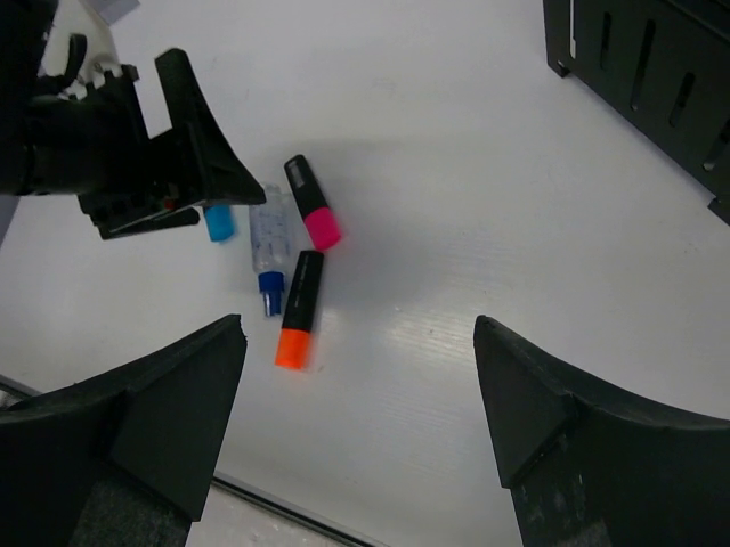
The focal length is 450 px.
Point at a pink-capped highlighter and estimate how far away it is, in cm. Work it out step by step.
Pixel: (321, 222)
Edges: (299, 208), (324, 197)
Apparent size = √((324 - 299)² + (208 - 197)²) = 27 px
Actual size ≈ 2.5 cm
Distance from the camera = focal length · actual size / apparent size = 450 · 2.5 / 27 = 41.7 cm
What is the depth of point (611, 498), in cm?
6.4
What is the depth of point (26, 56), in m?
0.19
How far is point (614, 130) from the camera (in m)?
0.34
